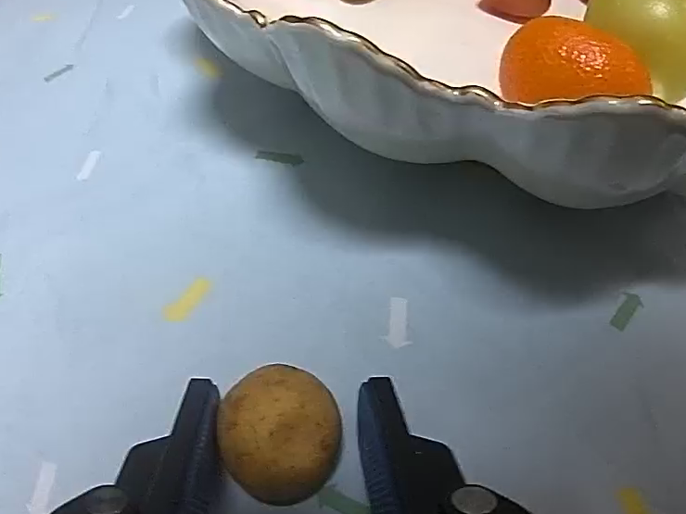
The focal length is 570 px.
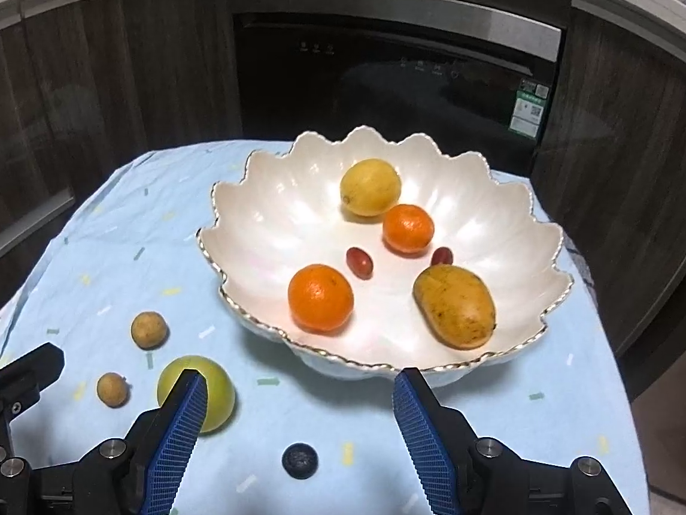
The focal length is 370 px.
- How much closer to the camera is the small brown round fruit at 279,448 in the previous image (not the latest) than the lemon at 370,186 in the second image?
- 21.4 cm
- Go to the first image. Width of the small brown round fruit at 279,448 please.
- 2.5 cm
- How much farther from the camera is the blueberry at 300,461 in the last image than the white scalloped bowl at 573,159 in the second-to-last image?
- 8.9 cm
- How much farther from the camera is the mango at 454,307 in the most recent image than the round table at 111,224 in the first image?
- 6.4 cm
